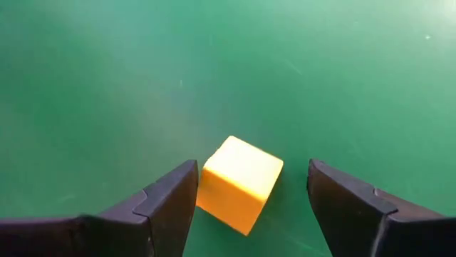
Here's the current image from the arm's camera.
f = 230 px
The camera is separated from the yellow cube at (239, 183) by 0.09 m.
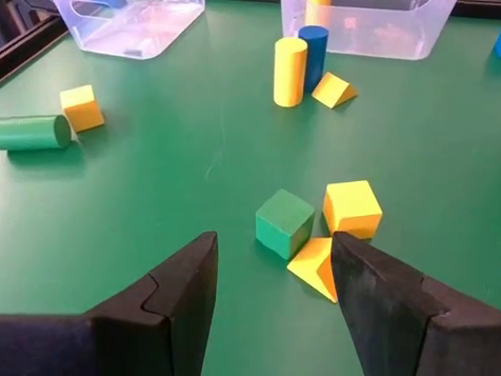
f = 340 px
The camera is separated from the yellow wedge at (314, 266) by 0.22 m.
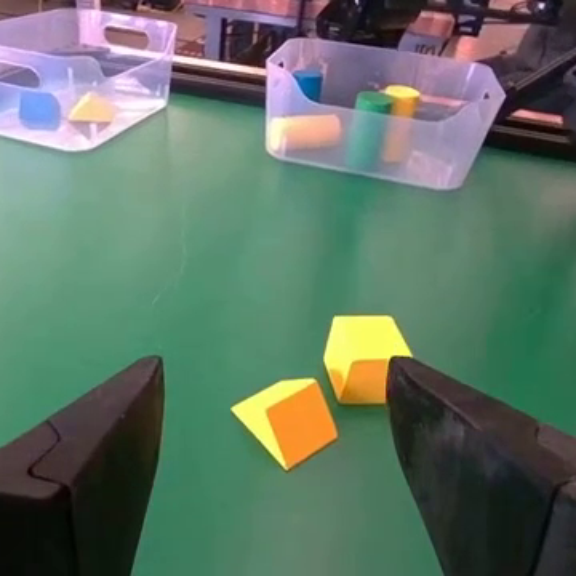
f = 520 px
The camera is separated from the cube at (362, 356) by 0.23 m.
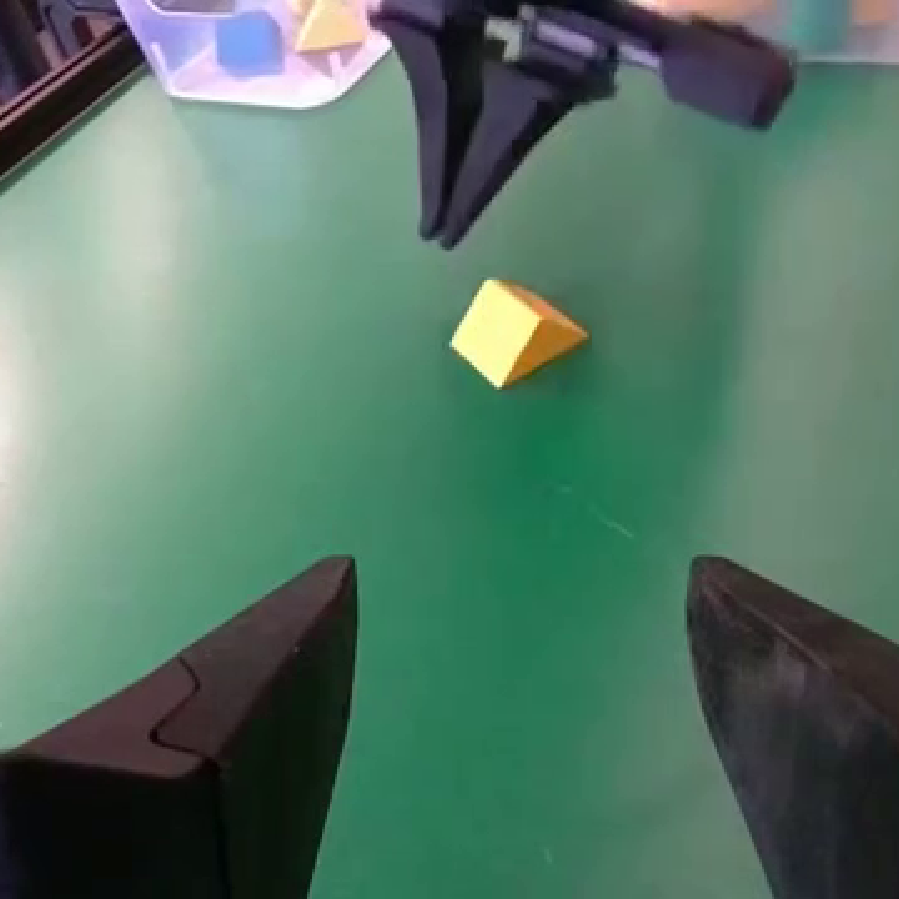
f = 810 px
The camera is separated from the wedge at (513, 330) by 0.27 m.
